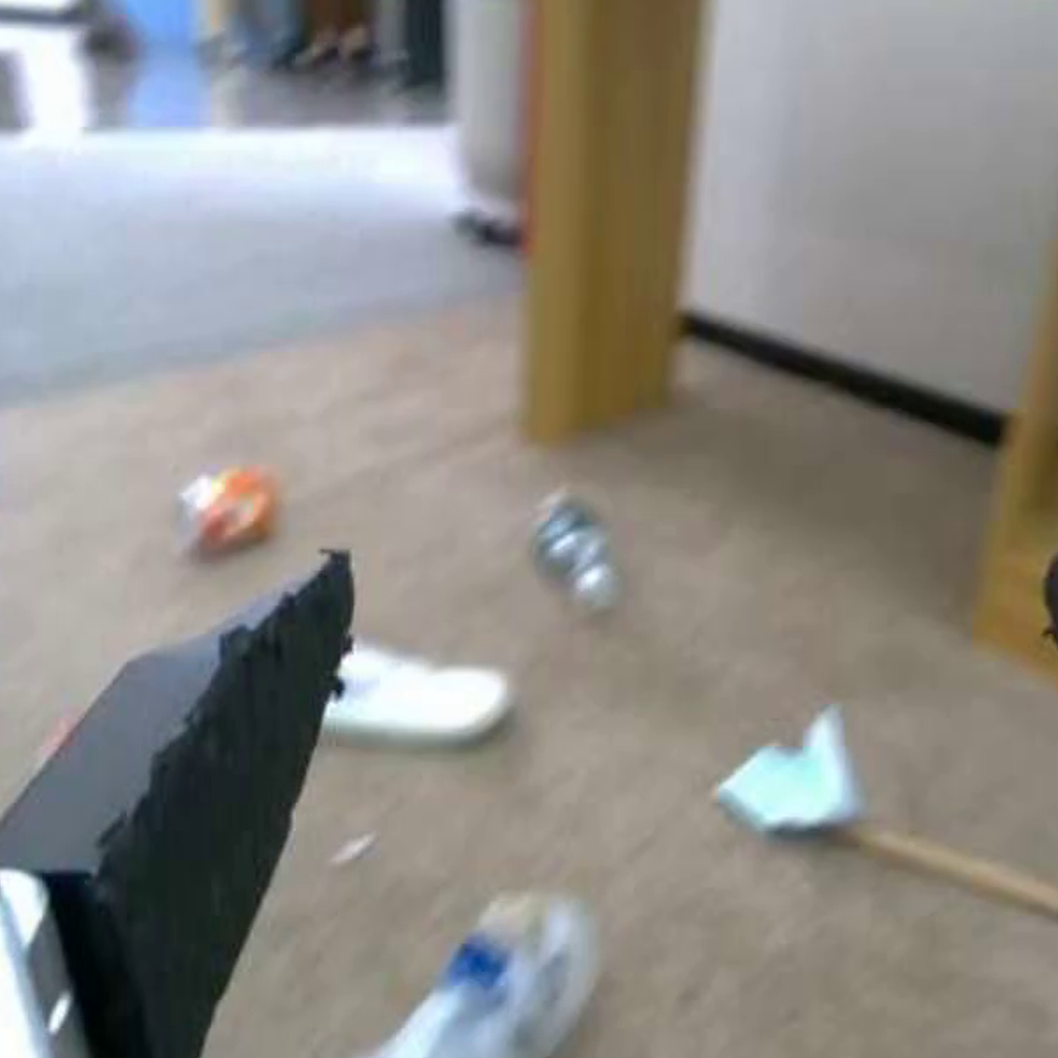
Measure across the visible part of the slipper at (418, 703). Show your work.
Actual size ≈ 7.3 cm
Edges: (410, 743), (427, 662)
Size in pixels = √((427 - 410)² + (743 - 662)²) = 83 px
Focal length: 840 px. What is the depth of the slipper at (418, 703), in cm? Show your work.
Distance = focal length · actual size / size in pixels = 840 · 7.3 / 83 = 73.9 cm
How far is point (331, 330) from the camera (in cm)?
168.2
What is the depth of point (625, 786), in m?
0.746
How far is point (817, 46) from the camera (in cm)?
156.7
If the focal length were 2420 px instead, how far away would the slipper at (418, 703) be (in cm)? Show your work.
Distance = focal length · actual size / size in pixels = 2420 · 7.3 / 83 = 212.8 cm
